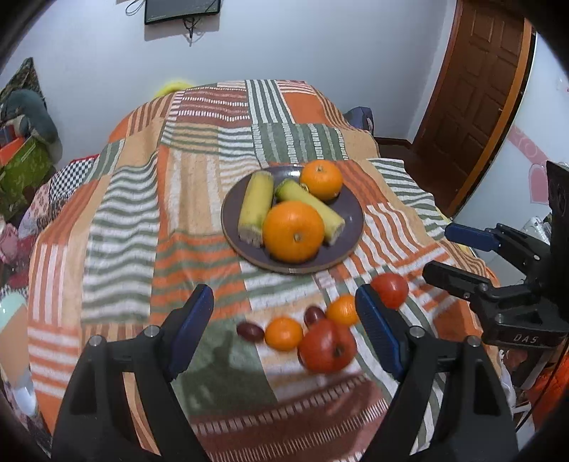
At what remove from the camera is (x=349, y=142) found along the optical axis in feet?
1.64

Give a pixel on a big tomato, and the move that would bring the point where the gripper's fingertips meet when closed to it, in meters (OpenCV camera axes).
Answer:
[327,344], offset (0.033, 0.054, 0.019)

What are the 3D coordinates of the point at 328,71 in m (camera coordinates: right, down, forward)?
(0.282, -1.052, 1.157)

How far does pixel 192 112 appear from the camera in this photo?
410mm

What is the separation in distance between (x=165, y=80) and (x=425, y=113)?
2.14m

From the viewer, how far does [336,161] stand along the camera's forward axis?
40.9cm

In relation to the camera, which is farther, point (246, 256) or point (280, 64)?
point (280, 64)

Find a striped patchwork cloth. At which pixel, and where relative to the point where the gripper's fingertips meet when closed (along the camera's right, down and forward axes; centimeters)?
(199, 185), offset (-13.6, -10.5, 19.4)

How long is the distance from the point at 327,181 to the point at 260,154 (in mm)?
197

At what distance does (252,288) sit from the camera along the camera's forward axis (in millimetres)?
222

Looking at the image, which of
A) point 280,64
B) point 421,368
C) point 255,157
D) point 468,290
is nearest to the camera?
point 421,368

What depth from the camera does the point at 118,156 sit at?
1.098 ft

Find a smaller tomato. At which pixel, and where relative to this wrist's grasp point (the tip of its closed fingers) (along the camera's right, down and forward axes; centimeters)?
[390, 290], offset (10.4, 2.6, 6.3)

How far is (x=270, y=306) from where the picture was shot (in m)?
0.21

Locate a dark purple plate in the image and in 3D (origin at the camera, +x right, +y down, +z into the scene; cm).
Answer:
(350, 210), at (9.3, -2.7, 30.1)

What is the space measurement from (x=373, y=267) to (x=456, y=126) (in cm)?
196.7

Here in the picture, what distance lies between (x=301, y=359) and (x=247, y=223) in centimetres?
15.6

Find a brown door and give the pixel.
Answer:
[473, 89]

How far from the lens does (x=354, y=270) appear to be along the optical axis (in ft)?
0.80

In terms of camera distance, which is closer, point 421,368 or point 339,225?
point 421,368

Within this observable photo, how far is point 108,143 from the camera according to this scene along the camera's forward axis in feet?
1.17

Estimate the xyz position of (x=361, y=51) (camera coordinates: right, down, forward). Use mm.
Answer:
(524, -1231, 1067)
